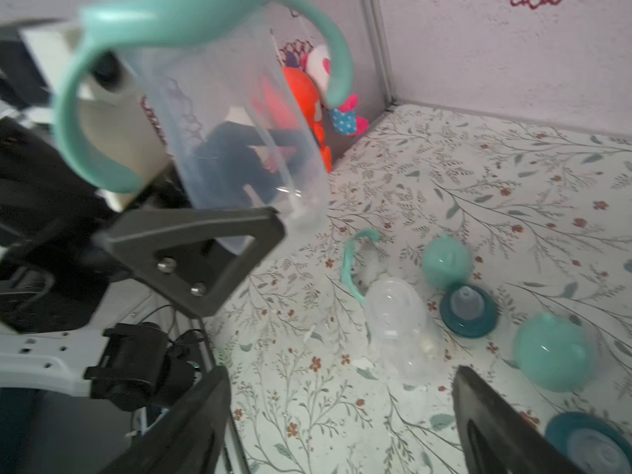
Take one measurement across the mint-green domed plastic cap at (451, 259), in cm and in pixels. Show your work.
Actual span ≈ 6.8 cm
Edge pixels: (423, 271), (470, 252)
Span in the image = sqrt((470 - 423)^2 + (271 - 252)^2) = 51 px
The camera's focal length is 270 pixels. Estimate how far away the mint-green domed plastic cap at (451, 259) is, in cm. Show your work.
Depth = focal length * actual span / span in the image = 270 * 6.8 / 51 = 36.0 cm
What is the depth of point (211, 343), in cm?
48.0
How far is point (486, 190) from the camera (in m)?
0.46
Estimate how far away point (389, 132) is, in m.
0.69
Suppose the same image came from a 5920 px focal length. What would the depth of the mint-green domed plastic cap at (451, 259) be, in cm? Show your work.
Depth = focal length * actual span / span in the image = 5920 * 6.8 / 51 = 789.3 cm
